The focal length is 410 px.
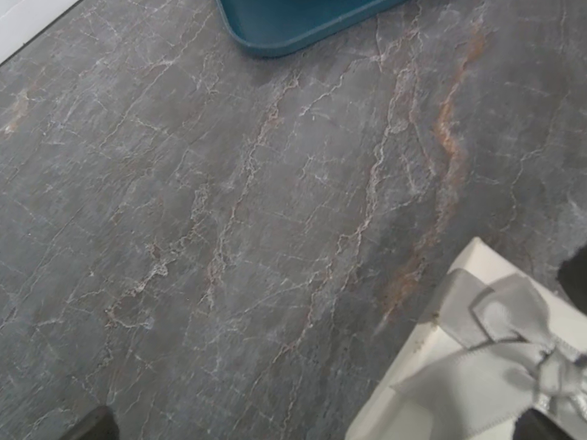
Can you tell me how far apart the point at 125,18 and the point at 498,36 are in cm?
26.2

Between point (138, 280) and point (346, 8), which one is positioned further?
point (346, 8)

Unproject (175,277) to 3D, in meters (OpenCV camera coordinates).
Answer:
(-0.060, 0.027, 0.218)

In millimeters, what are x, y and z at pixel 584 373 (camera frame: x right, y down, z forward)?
(80, 39, 111)

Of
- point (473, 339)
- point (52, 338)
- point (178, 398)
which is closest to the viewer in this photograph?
point (473, 339)

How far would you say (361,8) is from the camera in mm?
233

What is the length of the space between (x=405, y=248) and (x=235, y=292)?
3.35 inches

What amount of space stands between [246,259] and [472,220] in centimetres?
11.2

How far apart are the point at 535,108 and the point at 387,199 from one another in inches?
3.51

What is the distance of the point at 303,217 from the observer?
21.2 centimetres

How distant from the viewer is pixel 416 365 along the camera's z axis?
0.412 feet

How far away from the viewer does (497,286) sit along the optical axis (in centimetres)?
12.5

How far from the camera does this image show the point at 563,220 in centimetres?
17.9

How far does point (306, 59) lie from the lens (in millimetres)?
250

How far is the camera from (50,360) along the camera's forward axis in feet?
0.715

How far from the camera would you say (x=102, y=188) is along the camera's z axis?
0.251 meters

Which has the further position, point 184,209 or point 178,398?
point 184,209

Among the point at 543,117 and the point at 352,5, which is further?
the point at 352,5

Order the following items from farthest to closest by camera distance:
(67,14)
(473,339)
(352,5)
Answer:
(67,14) → (352,5) → (473,339)

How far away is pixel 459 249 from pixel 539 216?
0.129 feet

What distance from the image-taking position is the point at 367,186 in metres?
0.209

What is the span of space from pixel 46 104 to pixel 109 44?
0.059 metres

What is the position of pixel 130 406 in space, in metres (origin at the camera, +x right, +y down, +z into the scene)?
(-0.074, 0.079, 0.199)
